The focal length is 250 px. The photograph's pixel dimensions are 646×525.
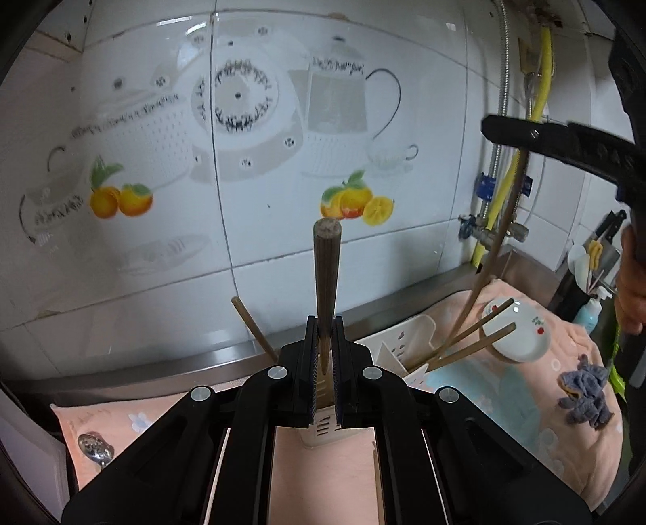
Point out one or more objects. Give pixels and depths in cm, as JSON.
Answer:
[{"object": "white utensil caddy", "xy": [408, 343], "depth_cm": 31.6}, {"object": "towel-covered counter", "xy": [504, 399], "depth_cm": 29.7}]

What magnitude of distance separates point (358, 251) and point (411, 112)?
0.18 meters

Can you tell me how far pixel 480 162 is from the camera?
0.33 m

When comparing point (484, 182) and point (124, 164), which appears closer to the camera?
point (124, 164)

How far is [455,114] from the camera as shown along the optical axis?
265mm

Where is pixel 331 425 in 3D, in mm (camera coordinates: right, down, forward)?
(6, 180, 231)

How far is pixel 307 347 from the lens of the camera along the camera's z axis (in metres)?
0.10

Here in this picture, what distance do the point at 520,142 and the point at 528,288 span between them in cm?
58.6

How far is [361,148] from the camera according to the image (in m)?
0.24

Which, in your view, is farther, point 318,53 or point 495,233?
point 495,233

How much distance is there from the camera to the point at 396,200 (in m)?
0.29

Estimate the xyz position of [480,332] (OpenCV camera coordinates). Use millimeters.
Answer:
(318, 147, 425)

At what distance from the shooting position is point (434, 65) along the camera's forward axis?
0.703 ft

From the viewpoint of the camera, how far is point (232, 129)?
176 millimetres

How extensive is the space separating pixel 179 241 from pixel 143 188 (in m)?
0.06

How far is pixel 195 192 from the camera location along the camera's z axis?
187 millimetres

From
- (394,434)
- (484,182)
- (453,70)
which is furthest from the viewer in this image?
(484,182)

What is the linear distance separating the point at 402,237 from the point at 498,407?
0.34 metres
